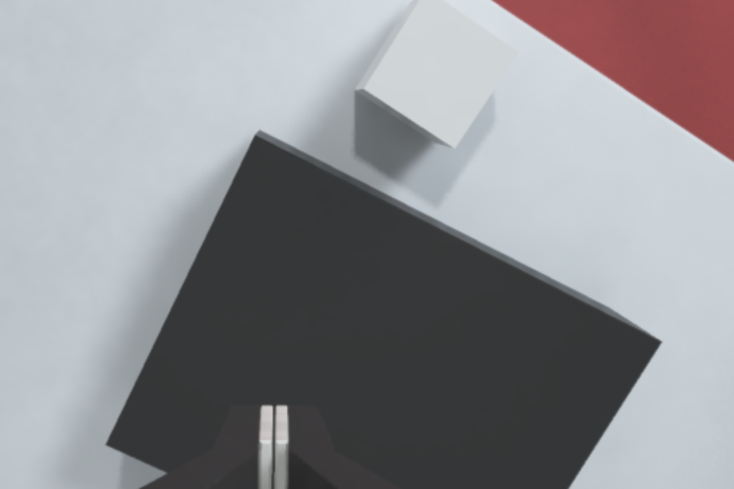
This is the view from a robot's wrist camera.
The remaining forward travel before the fingers are even with the block at pixel [436, 69] is 195 mm.
Looking down the gripper's axis, the fingertips are behind the spot at pixel [689, 452] by 243 mm.
Along the tool axis, the box at pixel [386, 350] sits beyond the tool tip by 182 mm.
Seen from the gripper's frame, the fingertips reach the spot at pixel [545, 72] by moving 126 mm right, 84 mm up and 240 mm forward.
To aim the arm at the block at pixel [436, 69], jog it 67 mm right and 82 mm up.
